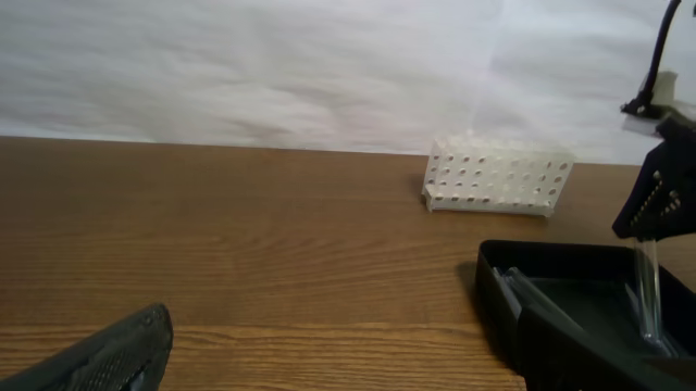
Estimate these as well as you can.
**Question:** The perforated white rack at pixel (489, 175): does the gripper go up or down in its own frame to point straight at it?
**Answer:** The gripper should go down.

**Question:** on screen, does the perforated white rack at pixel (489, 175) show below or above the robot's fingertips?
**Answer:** In the frame, the perforated white rack at pixel (489, 175) is above the robot's fingertips.

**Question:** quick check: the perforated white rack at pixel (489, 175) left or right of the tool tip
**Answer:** Hmm, right.

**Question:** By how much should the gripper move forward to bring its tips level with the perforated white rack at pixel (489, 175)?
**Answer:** About 37.3 cm along the axis.

